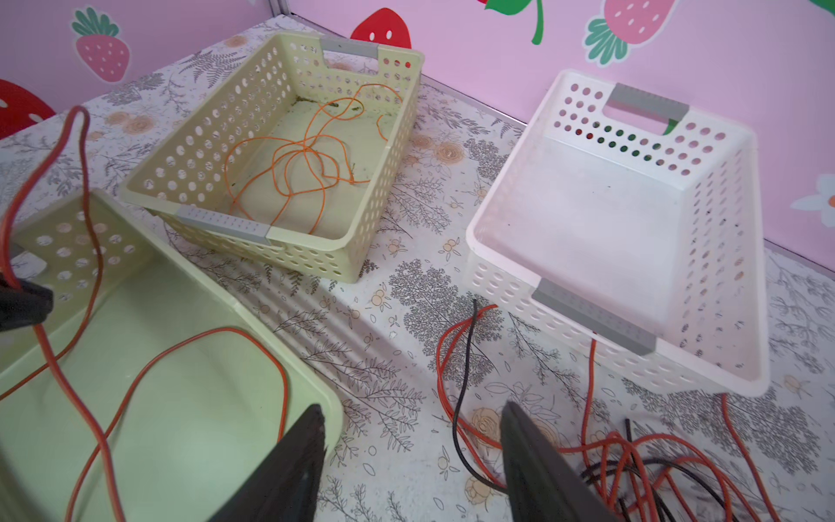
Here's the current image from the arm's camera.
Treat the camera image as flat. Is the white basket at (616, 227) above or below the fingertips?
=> Above.
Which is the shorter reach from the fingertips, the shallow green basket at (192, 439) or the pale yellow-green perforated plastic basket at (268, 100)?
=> The shallow green basket.
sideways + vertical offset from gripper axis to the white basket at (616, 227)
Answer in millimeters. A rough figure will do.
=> Right: 241 millimetres, down: 40 millimetres.
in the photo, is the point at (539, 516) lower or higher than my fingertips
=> Lower.
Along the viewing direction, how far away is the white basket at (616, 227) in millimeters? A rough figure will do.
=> 341 millimetres.
